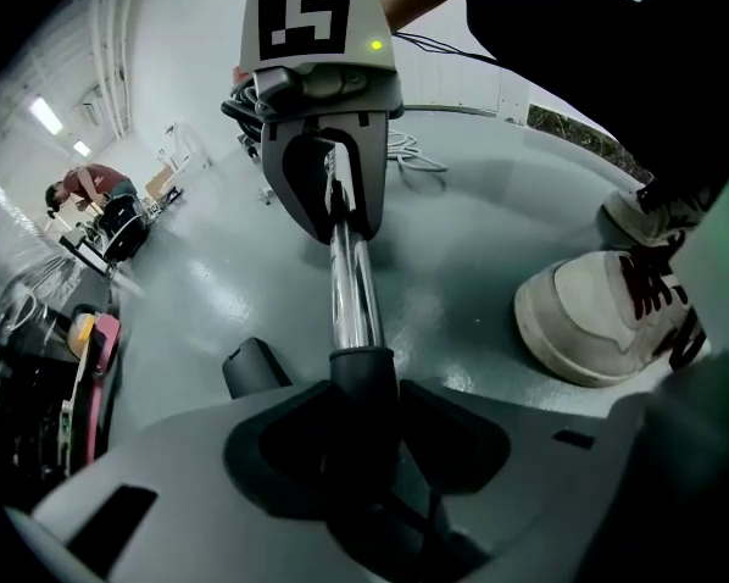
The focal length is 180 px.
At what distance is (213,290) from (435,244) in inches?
11.81

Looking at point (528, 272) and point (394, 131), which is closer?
point (528, 272)

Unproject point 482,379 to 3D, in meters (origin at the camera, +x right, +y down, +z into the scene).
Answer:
(0.086, 0.065, 0.113)

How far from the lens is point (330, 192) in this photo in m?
0.179

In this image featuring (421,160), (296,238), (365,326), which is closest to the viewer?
(365,326)

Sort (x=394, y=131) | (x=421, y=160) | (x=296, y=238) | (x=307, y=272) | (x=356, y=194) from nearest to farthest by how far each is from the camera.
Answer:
(x=356, y=194) → (x=307, y=272) → (x=296, y=238) → (x=421, y=160) → (x=394, y=131)

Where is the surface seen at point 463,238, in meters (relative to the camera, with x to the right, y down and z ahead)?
(0.109, -0.059, 0.184)

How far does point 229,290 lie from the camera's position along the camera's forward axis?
214 millimetres

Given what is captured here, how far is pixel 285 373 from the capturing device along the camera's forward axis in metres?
0.139

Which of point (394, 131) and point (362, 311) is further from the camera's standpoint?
point (394, 131)

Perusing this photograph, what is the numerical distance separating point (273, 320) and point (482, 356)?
0.191m

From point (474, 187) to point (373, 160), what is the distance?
208 mm

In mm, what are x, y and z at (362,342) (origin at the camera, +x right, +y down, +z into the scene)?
(-1, 30, 108)

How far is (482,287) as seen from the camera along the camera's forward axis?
151mm

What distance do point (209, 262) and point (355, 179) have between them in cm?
30.1

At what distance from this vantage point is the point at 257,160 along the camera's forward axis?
0.608 meters

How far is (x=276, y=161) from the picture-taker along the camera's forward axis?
12.1cm

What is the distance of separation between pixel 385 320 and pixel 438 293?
53 mm

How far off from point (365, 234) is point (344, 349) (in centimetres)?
9.9

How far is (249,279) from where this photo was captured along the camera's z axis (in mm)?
215

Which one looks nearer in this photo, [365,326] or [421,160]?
[365,326]

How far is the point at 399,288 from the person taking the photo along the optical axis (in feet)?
0.548

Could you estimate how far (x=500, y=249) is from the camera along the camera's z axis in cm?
16.8
